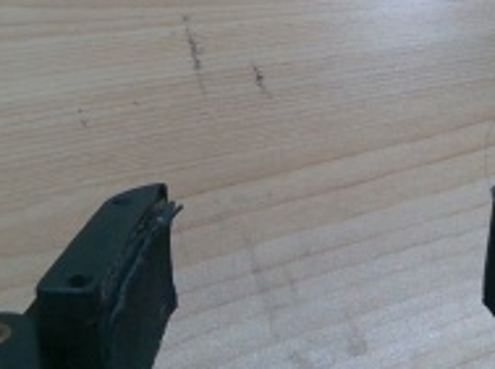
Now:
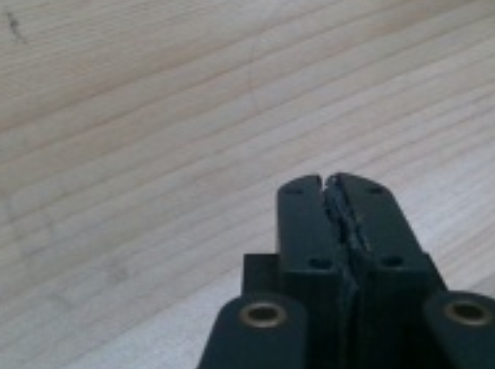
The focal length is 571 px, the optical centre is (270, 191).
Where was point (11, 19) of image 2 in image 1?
[257, 73]
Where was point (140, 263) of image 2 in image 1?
[379, 336]
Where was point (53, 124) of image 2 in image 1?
[296, 181]
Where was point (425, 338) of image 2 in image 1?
on the gripper
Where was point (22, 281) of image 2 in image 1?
[265, 334]
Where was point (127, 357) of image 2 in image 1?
out of view
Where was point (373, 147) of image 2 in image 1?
out of view
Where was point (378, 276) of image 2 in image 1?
on the gripper
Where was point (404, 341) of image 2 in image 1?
on the gripper
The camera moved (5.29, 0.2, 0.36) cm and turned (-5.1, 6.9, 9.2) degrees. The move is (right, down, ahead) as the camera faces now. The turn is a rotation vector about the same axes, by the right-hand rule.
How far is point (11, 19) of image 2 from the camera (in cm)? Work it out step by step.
Same point in image 1: (257, 73)
Lens distortion: small
Without the rotation = (257, 73) rotated by (5.1, -6.9, -9.2) degrees = (163, 27)
Parallax in x = 163 − 11 = 152 px
Pixels from centre = 163 − 270 = -107 px
Depth = (focal length × move right − pixels from centre × move ahead) ÷ parallax = (571 × 5.29 − (-107) × 0.36) ÷ 152 = (3020.59 − (-38.52)) ÷ 152 = 3059.11 ÷ 152 = 20.1 cm
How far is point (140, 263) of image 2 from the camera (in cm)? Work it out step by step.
Same point in image 1: (379, 336)
Lens distortion: small
Without the rotation = (379, 336) rotated by (5.1, -6.9, -9.2) degrees = (325, 268)
Parallax in x = 325 − 140 = 185 px
Pixels from centre = 325 − 270 = 55 px
Depth = (focal length × move right − pixels from centre × move ahead) ÷ parallax = (571 × 5.29 − 55 × 0.36) ÷ 185 = (3020.59 − 19.8) ÷ 185 = 3000.79 ÷ 185 = 16.2 cm
